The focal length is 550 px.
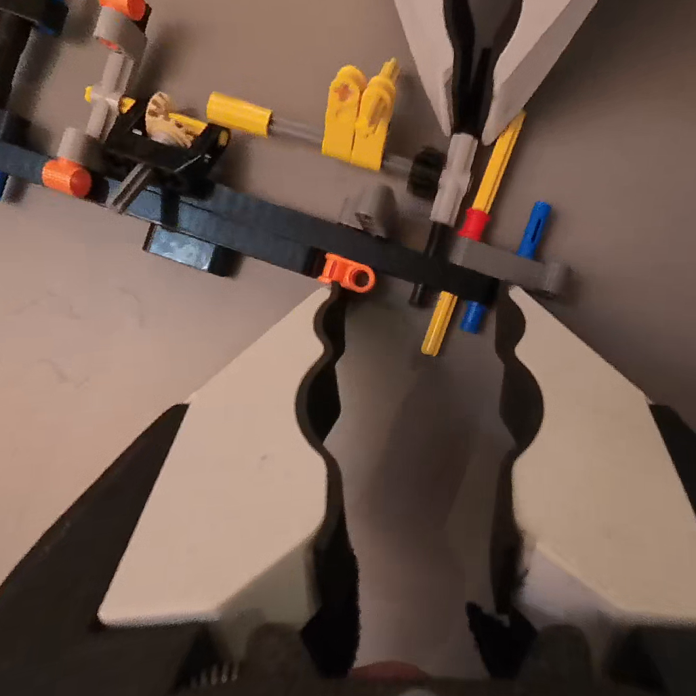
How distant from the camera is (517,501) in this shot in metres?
0.073

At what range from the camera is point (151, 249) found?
0.159m

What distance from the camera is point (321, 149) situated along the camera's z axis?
158 mm

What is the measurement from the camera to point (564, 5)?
10.9 centimetres

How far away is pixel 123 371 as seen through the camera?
0.539ft

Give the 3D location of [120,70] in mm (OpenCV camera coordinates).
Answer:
(-59, -74, 156)

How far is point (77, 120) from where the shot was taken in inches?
6.65

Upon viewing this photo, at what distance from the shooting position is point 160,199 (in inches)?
6.10

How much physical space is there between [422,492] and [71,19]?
0.554 feet

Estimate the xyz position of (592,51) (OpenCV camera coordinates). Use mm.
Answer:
(72, -85, 148)

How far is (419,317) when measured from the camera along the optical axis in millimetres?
153

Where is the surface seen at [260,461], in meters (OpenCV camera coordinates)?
(-0.012, 0.017, 0.084)

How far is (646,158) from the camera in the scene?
14.5 centimetres

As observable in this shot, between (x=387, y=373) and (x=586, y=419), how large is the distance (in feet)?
0.244
